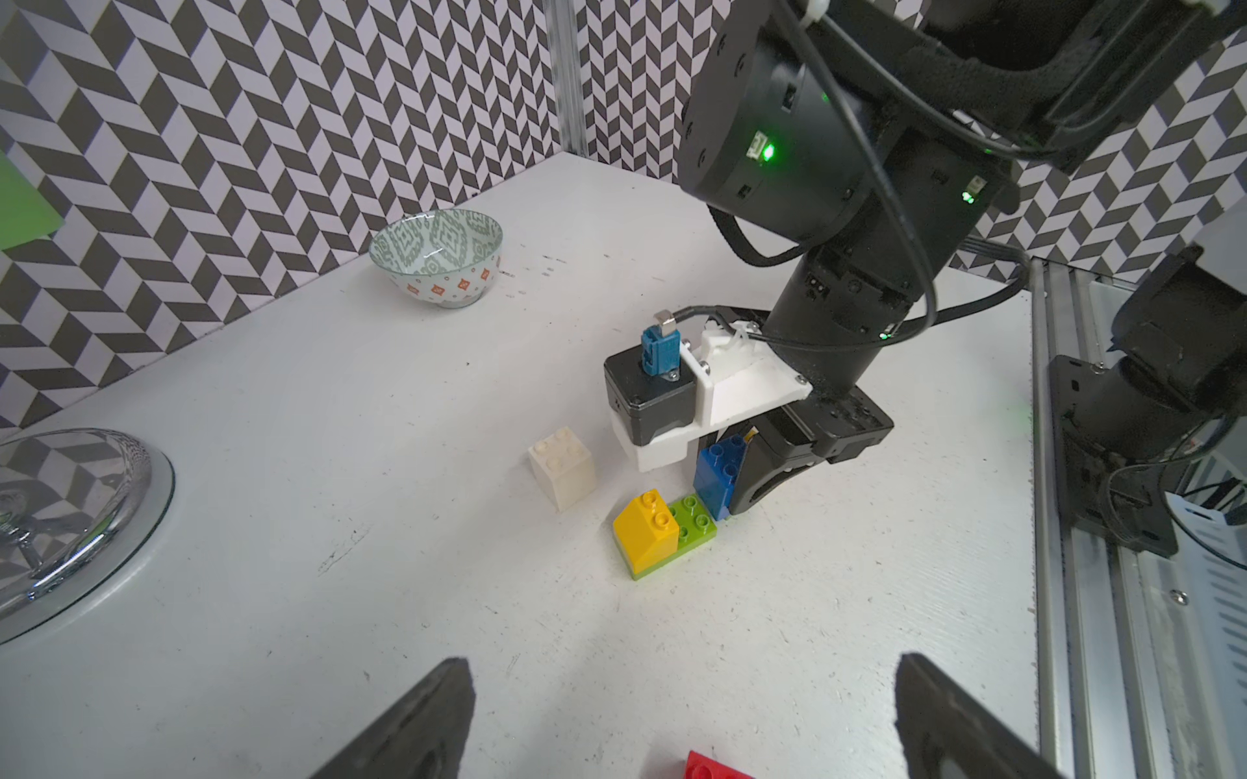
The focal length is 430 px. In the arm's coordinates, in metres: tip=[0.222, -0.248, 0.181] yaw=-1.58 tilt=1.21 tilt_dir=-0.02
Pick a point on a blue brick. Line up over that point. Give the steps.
Blue brick: pixel (721, 458)
Spot straight below the gripper: (651, 762)
Gap right in the image ≈ 0.044 m
Gap up in the image ≈ 0.140 m
Image right, in the arm's axes = (cos(yaw), sin(yaw)) = (cos(-1.58), sin(-1.58)) = (-0.009, -1.000)
Image up, in the arm's axes = (-sin(yaw), cos(yaw)) = (1.000, -0.009)
Move = gap right * image right + gap up * image up = 0.044 * (-0.009, -1.000) + 0.140 * (1.000, -0.009) = (0.140, -0.045) m
Goal = tip + move = (0.222, -0.248) + (0.140, -0.045) = (0.362, -0.293) m
Distance to move = sqrt(0.140^2 + (-0.045)^2) = 0.147 m
Already lined up (within 0.02 m)? 0.147 >= 0.02, so no
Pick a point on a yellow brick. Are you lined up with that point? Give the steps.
Yellow brick: pixel (647, 531)
Spot straight below the gripper: (651, 762)
Gap right in the image ≈ -0.003 m
Gap up in the image ≈ 0.102 m
Image right, in the arm's axes = (cos(yaw), sin(yaw)) = (cos(-1.58), sin(-1.58)) = (-0.009, -1.000)
Image up, in the arm's axes = (-sin(yaw), cos(yaw)) = (1.000, -0.009)
Move = gap right * image right + gap up * image up = -0.003 * (-0.009, -1.000) + 0.102 * (1.000, -0.009) = (0.102, 0.002) m
Goal = tip + move = (0.222, -0.248) + (0.102, 0.002) = (0.324, -0.246) m
Distance to move = sqrt(0.102^2 + 0.002^2) = 0.102 m
Lined up (within 0.02 m)? 0.102 >= 0.02, so no
